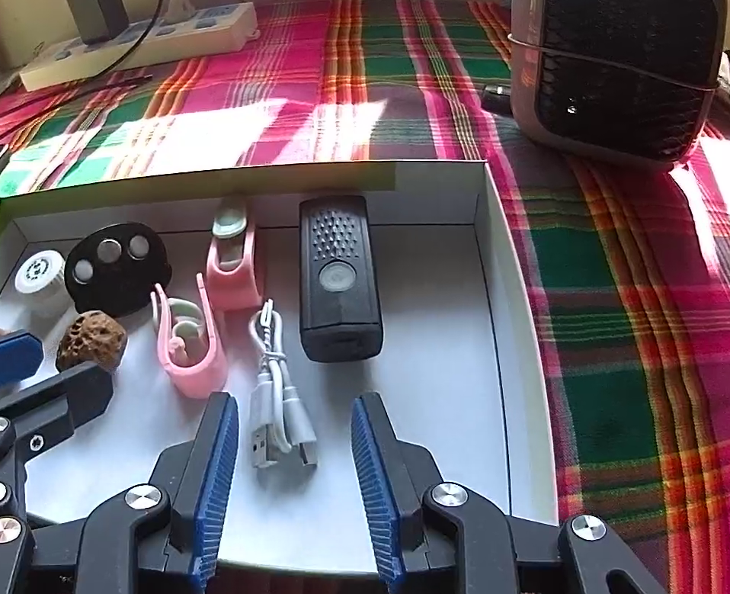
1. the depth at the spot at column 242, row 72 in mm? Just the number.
323
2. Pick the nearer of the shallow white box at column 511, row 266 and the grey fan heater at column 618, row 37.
shallow white box
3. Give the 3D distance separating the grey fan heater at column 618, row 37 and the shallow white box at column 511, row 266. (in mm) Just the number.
138
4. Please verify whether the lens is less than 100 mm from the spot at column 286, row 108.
Nope
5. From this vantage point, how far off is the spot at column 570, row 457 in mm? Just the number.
143
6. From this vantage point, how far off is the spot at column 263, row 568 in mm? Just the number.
123
